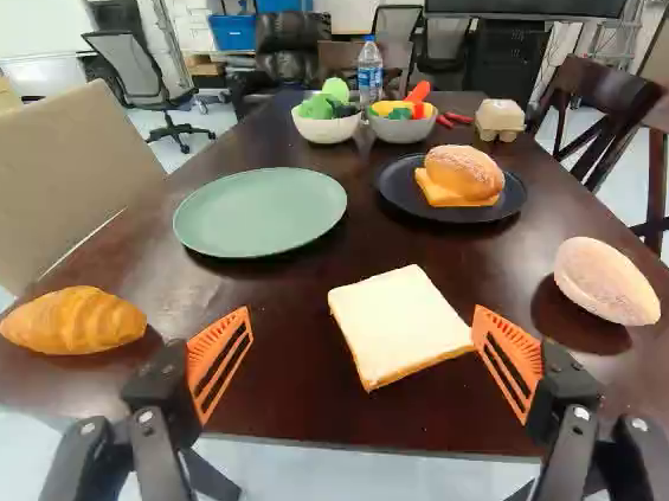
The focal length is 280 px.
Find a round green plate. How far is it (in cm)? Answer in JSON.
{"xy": [259, 212], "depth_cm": 44.4}
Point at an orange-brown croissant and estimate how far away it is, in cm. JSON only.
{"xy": [72, 322], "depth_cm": 24.8}
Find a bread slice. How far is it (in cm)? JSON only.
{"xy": [400, 322], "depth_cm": 26.9}
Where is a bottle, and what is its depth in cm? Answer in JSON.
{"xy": [370, 71], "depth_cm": 70.1}
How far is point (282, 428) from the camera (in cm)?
21.9
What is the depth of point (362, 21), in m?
2.998
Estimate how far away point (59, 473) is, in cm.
8.5
